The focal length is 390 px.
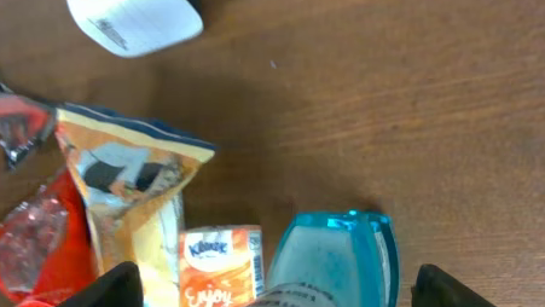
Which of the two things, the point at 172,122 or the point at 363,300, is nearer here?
the point at 363,300

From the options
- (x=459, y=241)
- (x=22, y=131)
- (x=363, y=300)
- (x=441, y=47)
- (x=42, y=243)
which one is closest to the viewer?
(x=363, y=300)

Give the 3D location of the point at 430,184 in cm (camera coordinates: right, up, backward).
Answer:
(9.7, -1.9, -23.9)

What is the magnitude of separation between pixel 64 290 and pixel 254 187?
144 mm

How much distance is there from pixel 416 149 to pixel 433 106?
0.095 feet

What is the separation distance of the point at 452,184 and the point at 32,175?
1.177ft

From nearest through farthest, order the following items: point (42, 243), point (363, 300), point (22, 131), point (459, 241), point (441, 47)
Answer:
point (363, 300) < point (459, 241) < point (441, 47) < point (42, 243) < point (22, 131)

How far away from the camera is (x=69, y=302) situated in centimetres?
7.2

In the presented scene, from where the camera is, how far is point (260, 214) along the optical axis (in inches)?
10.90

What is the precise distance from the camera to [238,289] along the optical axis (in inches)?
9.63

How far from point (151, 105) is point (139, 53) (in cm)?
4.8

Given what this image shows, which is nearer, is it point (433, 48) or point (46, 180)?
point (433, 48)

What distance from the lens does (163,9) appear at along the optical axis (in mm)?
285

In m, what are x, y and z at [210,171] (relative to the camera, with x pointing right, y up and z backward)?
(-0.046, -0.013, -0.298)

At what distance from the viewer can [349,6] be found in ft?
0.911

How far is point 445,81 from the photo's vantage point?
0.245 m

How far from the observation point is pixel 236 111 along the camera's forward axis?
29.8cm

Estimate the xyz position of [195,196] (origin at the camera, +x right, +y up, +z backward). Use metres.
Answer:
(-0.058, -0.032, -0.299)

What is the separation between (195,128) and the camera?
0.309 m

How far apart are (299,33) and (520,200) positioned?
7.12 inches

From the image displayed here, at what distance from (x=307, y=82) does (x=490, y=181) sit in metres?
0.133

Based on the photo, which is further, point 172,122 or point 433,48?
point 172,122

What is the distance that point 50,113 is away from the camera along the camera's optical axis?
14.32 inches
